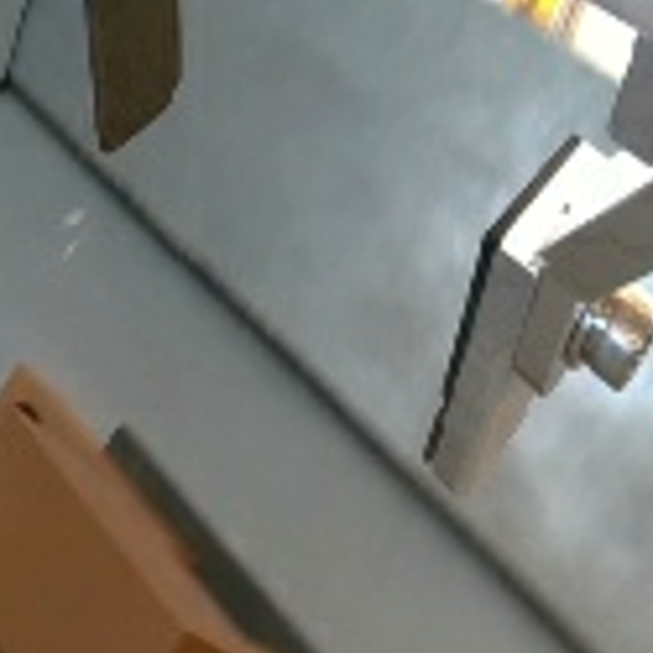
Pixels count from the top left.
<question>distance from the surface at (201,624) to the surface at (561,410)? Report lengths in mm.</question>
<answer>263</answer>
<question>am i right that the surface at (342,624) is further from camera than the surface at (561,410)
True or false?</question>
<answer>False.</answer>
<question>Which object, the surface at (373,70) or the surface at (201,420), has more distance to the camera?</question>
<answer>surface at (373,70)</answer>
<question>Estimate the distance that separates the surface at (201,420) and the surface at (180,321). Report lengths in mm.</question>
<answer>64</answer>
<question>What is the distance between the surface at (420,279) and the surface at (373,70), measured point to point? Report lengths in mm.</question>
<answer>106</answer>
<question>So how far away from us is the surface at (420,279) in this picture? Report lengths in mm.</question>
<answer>434</answer>
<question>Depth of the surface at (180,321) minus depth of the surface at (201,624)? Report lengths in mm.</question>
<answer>246</answer>
